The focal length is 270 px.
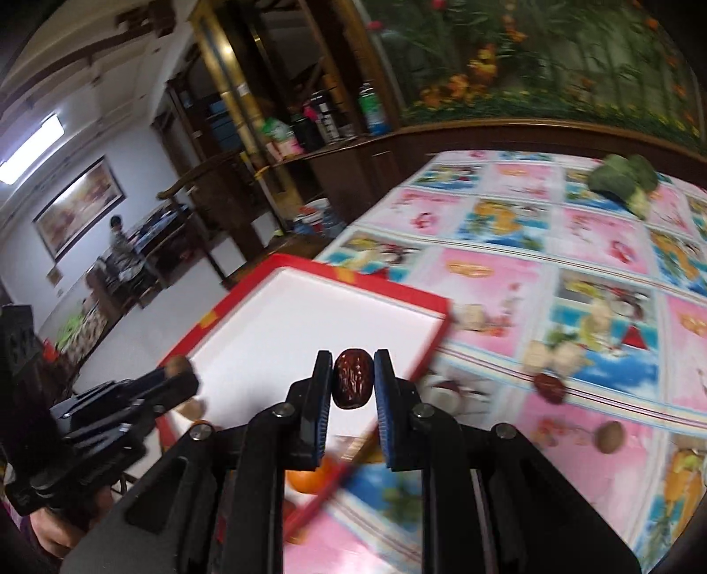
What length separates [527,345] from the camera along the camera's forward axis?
186 mm

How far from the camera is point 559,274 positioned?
0.220 meters

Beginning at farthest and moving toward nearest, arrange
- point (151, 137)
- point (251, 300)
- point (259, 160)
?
point (151, 137), point (259, 160), point (251, 300)

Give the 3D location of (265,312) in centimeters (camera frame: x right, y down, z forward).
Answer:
(-10.5, 2.7, 32.4)

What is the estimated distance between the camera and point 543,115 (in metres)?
0.779

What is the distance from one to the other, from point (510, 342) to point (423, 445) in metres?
0.167

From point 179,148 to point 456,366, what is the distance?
5226 mm

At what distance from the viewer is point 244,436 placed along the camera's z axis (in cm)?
6.7

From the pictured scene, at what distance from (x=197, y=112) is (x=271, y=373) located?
3915mm

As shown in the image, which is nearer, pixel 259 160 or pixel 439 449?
pixel 439 449

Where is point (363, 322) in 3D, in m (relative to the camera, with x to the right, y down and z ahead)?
(0.012, 0.030, 0.265)

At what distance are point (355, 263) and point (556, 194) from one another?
0.350m

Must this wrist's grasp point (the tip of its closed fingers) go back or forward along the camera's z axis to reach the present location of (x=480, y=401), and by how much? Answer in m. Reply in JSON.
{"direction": "forward", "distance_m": 0.041}

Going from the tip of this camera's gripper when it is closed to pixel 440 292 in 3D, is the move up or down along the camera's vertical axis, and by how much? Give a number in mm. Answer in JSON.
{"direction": "up", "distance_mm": 35}

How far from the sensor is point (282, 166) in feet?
6.310

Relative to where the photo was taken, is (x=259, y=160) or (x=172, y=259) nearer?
(x=259, y=160)

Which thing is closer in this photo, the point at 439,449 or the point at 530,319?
the point at 439,449

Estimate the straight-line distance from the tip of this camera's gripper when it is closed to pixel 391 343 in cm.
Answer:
11.2

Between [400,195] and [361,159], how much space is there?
1.076 metres

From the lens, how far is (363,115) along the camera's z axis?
1.325 m

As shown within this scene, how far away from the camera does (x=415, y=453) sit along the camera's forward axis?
2.63 inches

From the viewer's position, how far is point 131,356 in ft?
6.691

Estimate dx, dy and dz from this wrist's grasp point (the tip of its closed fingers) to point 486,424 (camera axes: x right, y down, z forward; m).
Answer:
(0.093, 0.056, 0.025)

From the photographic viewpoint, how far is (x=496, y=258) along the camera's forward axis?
0.273m

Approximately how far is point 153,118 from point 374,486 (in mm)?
5445

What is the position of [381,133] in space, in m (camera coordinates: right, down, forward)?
(0.169, -0.866, 1.307)

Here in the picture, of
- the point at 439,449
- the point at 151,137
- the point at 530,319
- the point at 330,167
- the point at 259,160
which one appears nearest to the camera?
the point at 439,449
